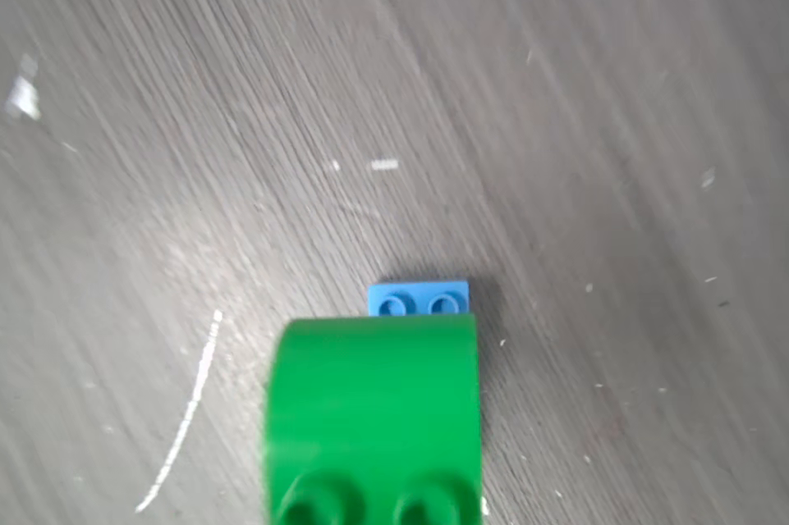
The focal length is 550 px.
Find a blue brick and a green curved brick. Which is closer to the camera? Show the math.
Blue brick: at (391, 297), depth ~ 17.3 cm
Green curved brick: at (374, 396), depth ~ 7.7 cm
Compare the depths: 7.7 < 17.3
Answer: green curved brick
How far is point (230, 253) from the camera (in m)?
0.190
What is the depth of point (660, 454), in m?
0.186
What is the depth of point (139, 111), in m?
0.188
